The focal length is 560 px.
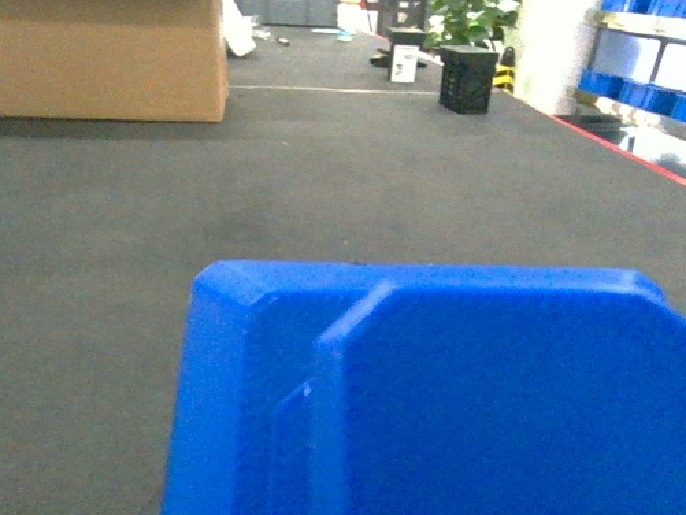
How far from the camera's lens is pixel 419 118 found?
125.1 centimetres

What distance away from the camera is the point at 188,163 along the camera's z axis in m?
0.881

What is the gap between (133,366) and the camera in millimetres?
432

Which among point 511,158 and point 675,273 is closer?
point 675,273

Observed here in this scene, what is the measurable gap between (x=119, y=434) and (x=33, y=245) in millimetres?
333

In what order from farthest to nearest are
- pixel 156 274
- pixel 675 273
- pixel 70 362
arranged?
pixel 675 273
pixel 156 274
pixel 70 362

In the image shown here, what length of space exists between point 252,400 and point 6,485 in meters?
0.343

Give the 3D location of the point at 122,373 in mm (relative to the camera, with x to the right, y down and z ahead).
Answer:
(-172, 91, 424)

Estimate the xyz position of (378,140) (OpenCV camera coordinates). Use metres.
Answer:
(0.067, -0.220, 1.067)

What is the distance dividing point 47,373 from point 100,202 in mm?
358

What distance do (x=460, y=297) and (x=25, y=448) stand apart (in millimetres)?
382

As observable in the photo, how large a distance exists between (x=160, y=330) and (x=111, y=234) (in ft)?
0.714

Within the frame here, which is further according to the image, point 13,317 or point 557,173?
point 557,173

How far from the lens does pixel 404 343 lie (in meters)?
0.060

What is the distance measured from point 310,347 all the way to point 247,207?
0.681 metres

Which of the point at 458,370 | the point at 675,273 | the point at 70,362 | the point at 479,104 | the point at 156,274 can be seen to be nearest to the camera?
the point at 458,370

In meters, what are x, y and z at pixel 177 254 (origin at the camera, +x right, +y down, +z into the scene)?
(-0.183, -0.003, 0.610)

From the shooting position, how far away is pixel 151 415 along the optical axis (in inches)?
15.18

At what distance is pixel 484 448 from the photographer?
0.206 feet

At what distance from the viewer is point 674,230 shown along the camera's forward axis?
0.769 meters

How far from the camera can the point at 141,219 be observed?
68.4 centimetres

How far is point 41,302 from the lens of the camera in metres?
0.507
